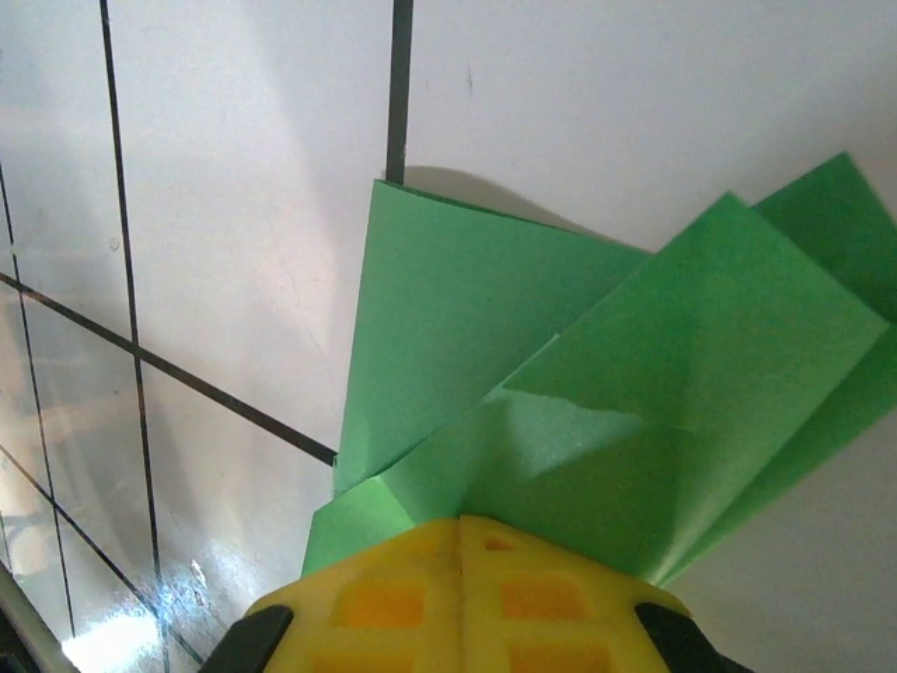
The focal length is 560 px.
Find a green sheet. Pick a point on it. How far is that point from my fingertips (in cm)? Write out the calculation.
Where the fingertips would meet: at (460, 546), depth ≈ 9.3 cm
Green sheet: at (739, 358), depth ≈ 6.0 cm
Ahead = object depth − fingertip depth = 6.0 − 9.3 = -3.3 cm
Right of the fingertips ≈ 3.0 cm
Down from the fingertips ≈ -3.3 cm
Straight-line distance = √(ahead² + right² + down²) = √((-3.3)² + 3.0² + (-3.3)²) = 5.5 cm
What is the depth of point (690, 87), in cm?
6.0
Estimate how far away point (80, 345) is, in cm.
19.0
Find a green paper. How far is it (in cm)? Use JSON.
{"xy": [468, 286], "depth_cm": 8.1}
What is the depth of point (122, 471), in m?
0.19
